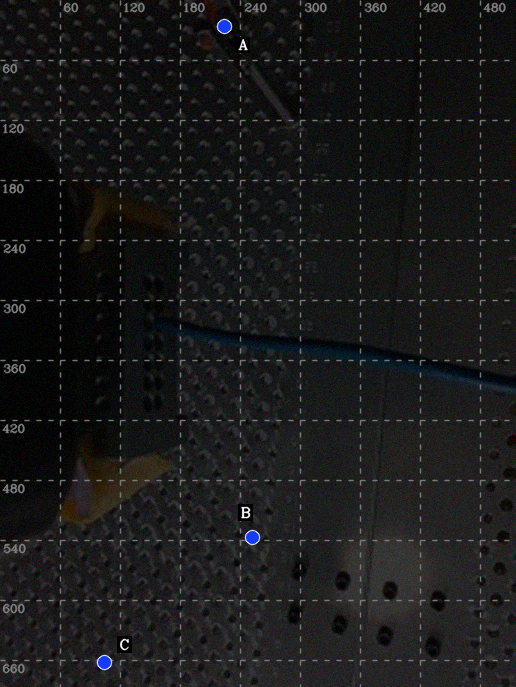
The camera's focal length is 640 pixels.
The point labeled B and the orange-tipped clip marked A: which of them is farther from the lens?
the point labeled B
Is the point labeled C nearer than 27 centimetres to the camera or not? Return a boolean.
false
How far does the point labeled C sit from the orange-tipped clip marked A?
44 centimetres
